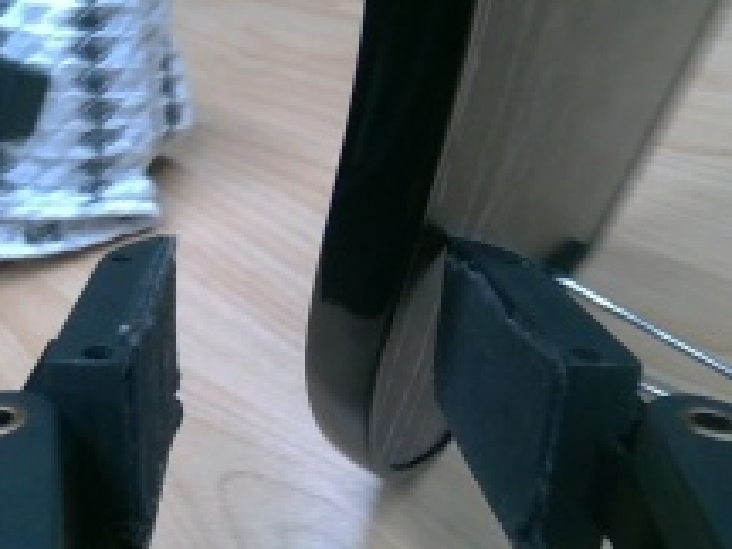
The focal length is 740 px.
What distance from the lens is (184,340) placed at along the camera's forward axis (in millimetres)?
217

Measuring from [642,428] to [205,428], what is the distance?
5.29 inches

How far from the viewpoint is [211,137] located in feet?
1.059

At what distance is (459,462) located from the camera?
18.1cm

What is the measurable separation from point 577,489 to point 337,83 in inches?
12.17

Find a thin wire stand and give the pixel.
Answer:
(720,377)

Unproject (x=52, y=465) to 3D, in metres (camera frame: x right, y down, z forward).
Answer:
(-0.027, 0.017, 0.061)

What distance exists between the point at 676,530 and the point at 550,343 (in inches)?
0.83

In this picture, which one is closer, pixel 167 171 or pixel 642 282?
pixel 642 282

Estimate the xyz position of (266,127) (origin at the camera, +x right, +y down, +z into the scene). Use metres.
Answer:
(-0.046, -0.066, 0.328)

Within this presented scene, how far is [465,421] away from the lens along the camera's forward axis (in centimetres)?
10.0

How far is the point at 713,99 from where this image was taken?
1.078 ft

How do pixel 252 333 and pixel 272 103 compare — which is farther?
pixel 272 103

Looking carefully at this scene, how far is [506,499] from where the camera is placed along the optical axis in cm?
8.9

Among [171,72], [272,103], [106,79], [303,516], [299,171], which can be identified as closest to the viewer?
[303,516]

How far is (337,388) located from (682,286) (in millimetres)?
152

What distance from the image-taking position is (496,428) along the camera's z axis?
91 millimetres

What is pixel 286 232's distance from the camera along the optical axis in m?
0.262
